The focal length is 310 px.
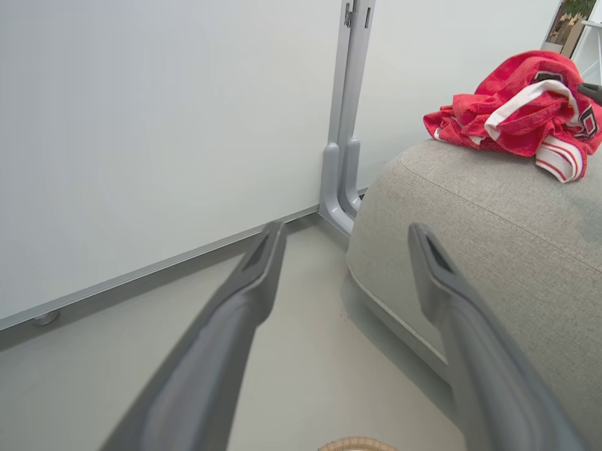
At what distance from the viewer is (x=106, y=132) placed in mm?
490

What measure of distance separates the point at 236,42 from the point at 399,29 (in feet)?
1.296

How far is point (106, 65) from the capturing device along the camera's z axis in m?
0.446

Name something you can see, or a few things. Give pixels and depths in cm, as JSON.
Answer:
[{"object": "jersey", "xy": [520, 106], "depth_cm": 35.3}, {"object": "sofa", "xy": [532, 263], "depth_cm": 30.1}, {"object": "grey post", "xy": [344, 126], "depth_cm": 74.4}]

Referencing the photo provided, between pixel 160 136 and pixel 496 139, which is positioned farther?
pixel 160 136

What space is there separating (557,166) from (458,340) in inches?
16.26

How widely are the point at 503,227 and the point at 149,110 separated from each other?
53.2 centimetres

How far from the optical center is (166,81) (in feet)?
1.632

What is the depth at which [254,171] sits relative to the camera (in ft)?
2.214

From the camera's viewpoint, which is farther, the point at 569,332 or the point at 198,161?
the point at 198,161

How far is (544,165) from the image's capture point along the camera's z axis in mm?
367

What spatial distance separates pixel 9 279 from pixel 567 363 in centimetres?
78.4

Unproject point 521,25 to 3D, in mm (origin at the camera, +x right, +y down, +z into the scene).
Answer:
(718, -662, 915)

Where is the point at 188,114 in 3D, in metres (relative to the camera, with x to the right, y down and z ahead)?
(-0.186, -0.185, 0.541)

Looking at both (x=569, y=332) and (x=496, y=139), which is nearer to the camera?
(x=569, y=332)

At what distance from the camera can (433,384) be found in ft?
1.701

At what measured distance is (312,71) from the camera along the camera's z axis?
0.625 m

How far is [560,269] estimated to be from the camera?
0.933ft
